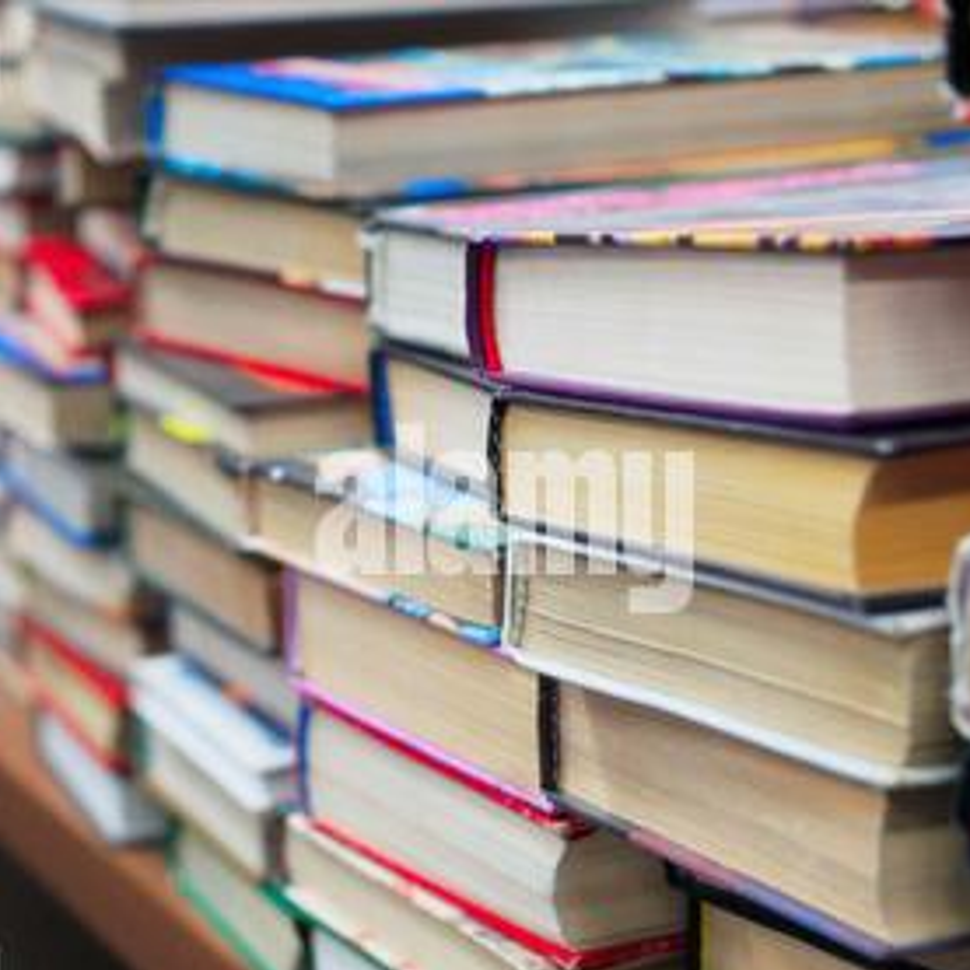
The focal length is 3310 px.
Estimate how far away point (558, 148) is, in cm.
83.1
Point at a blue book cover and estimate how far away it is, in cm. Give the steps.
Position in the image: (544, 68)
Endpoints: (173, 82), (936, 47)
Span in pixels = √((936 - 173)² + (82 - 47)²) = 764 px
Physical span ≈ 19.8 cm
Distance = focal length × physical span / span in pixels = 3310 × 19.8 / 764 = 85.8 cm
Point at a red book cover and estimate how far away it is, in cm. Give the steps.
Position in the image: (509, 926)
Endpoints: (313, 828), (674, 954)
Span in pixels = √((674 - 313)² + (954 - 828)²) = 382 px
Physical span ≈ 8.5 cm
Distance = focal length × physical span / span in pixels = 3310 × 8.5 / 382 = 73.7 cm
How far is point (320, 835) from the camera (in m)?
0.812
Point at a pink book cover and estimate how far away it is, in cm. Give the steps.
Position in the image: (400, 737)
Endpoints: (285, 632), (569, 824)
Span in pixels = √((569 - 285)² + (824 - 632)²) = 343 px
Physical span ≈ 7.5 cm
Distance = focal length × physical span / span in pixels = 3310 × 7.5 / 343 = 72.4 cm
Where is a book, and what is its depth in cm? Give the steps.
Position in the image: (537, 106)
Endpoints: (152, 141), (936, 71)
Span in pixels = √((936 - 152)² + (141 - 71)²) = 787 px
Physical span ≈ 20.0 cm
Distance = focal length × physical span / span in pixels = 3310 × 20.0 / 787 = 84.1 cm
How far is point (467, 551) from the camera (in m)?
0.728
